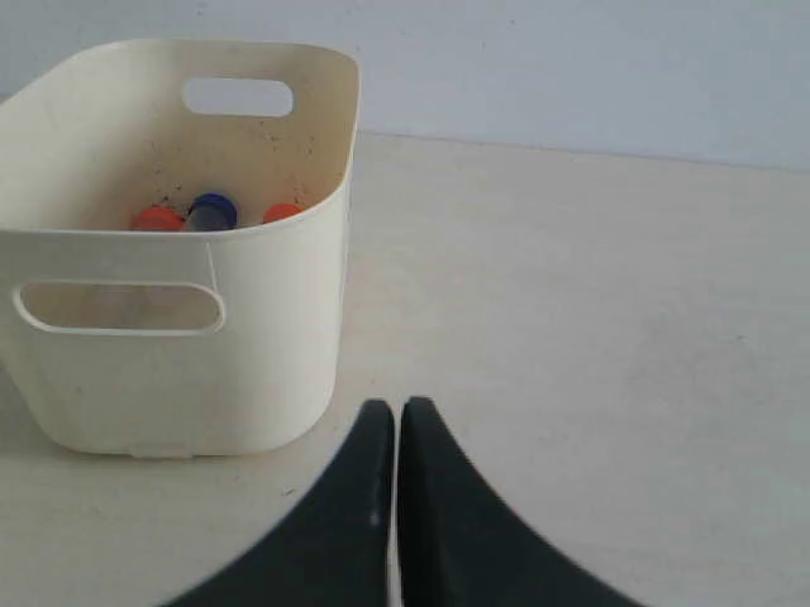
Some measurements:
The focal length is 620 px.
How far does the hand need to go straight ahead to be even with the blue cap at x=215, y=202?
A. 14.2 in B. 9.7 in
A

From the jaws, how far left or right is the orange cap at x=158, y=219?
A. right: 6.9 in B. left: 6.9 in
B

Say whether the arm needs to shift left or right to align with the blue cap at x=215, y=202.
A. right B. left
B

What's the approach distance from the fingertips to the orange cap at x=158, y=219?
A. 13.6 in B. 6.6 in
A

